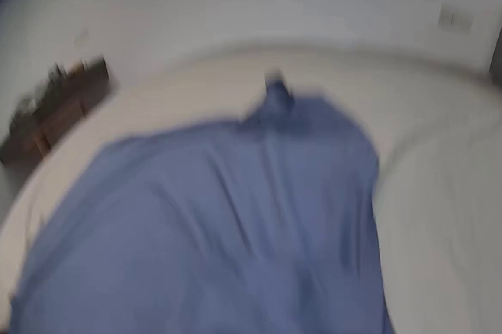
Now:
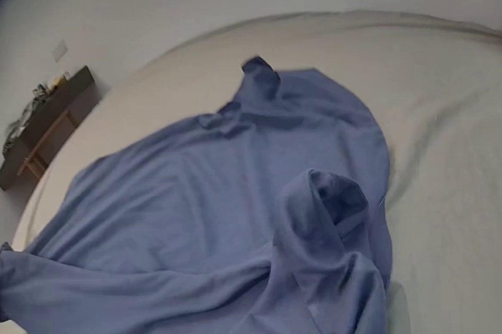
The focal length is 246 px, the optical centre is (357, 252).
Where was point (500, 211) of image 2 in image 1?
[459, 199]
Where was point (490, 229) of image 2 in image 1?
[451, 210]
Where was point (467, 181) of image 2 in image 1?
[435, 179]
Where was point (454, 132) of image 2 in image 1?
[427, 147]
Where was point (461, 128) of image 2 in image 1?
[433, 145]
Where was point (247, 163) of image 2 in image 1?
[269, 159]
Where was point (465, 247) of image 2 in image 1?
[432, 219]
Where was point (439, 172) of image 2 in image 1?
[414, 172]
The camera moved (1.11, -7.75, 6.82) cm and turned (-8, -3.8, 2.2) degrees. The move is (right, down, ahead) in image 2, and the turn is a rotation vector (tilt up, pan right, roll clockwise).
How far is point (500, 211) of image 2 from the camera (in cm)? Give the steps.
In image 1: (459, 199)
Lens distortion: too large to triangulate
Depth ≈ 22.1 cm
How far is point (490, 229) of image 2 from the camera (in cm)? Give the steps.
In image 1: (451, 210)
Lens distortion: too large to triangulate
Depth ≈ 21.1 cm
